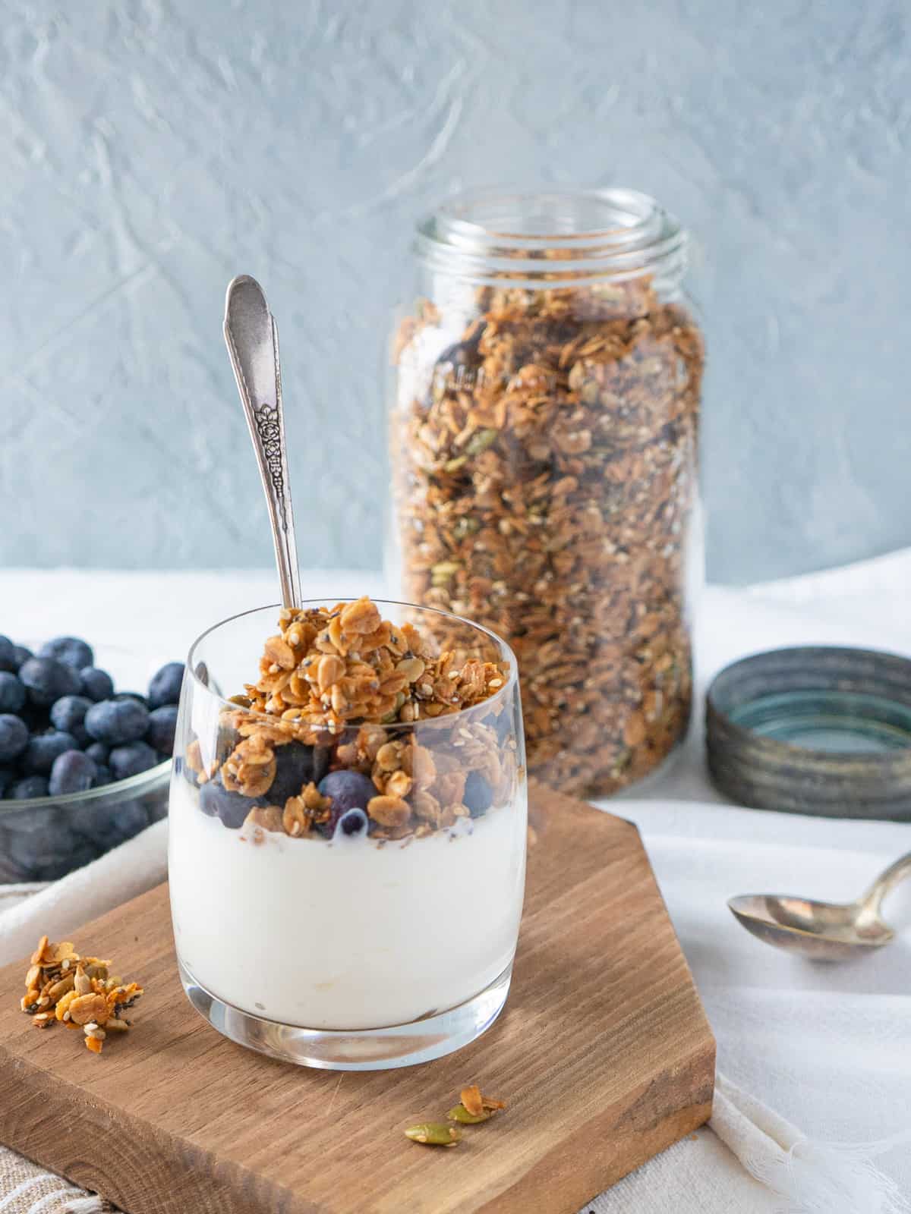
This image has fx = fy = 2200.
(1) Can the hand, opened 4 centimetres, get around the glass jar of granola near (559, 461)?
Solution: No
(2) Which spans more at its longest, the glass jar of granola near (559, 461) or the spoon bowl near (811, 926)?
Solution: The glass jar of granola is the bigger object.
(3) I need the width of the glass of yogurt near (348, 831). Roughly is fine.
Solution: Somewhere near 8 centimetres.
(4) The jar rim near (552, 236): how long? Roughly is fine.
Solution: Somewhere around 8 centimetres.
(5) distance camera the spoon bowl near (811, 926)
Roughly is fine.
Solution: I'd estimate 61 centimetres.
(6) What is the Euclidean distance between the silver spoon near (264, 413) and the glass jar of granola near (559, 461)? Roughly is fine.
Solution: Roughly 14 centimetres.
